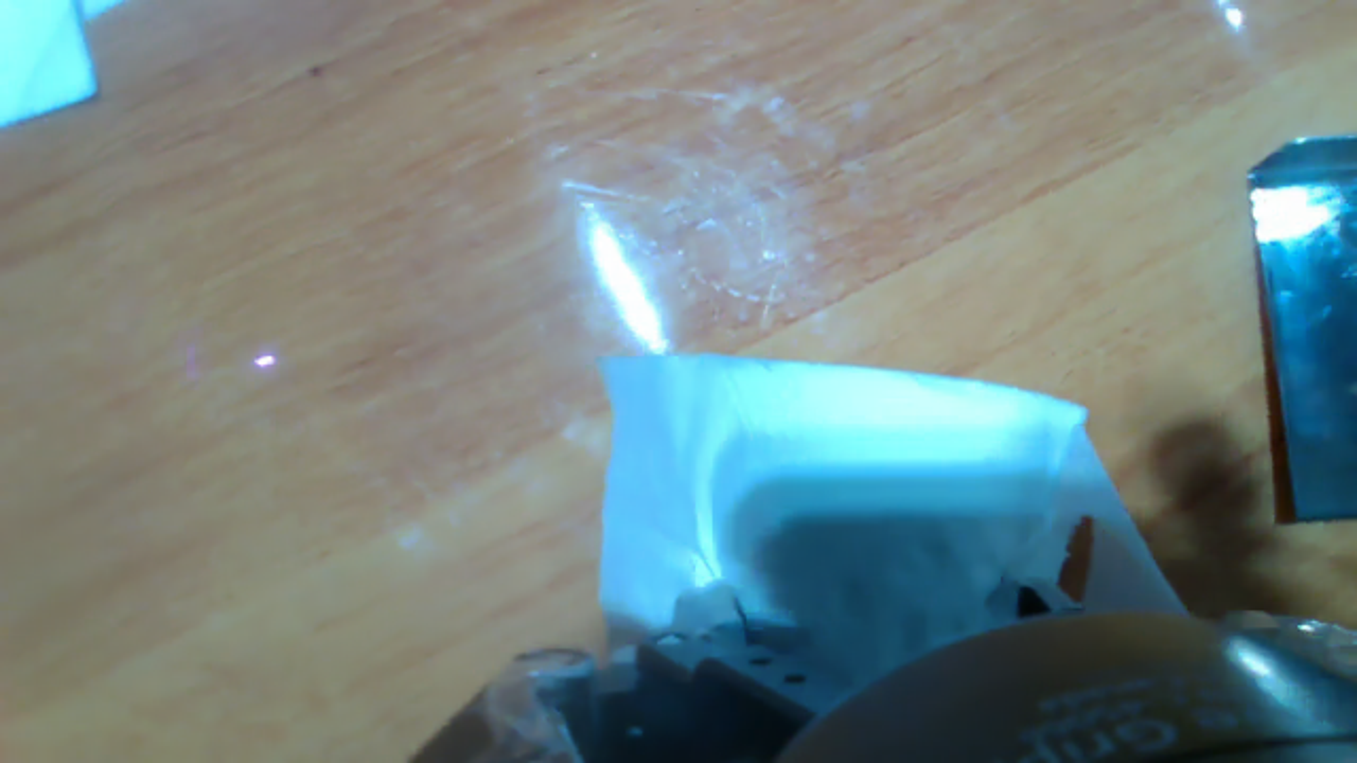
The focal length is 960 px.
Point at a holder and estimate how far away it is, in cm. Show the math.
Pixel: (1305, 318)
Edge pixels: (1301, 138), (1301, 520)
Size in pixels = 520 − 138 = 382 px
True size ≈ 10.3 cm
Depth = focal length × true size / size in pixels = 960 × 10.3 / 382 = 25.9 cm
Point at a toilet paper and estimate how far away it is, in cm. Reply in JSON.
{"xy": [851, 499], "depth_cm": 25.2}
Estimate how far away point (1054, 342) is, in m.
0.264
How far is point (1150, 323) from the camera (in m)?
0.264
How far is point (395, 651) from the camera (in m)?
0.270
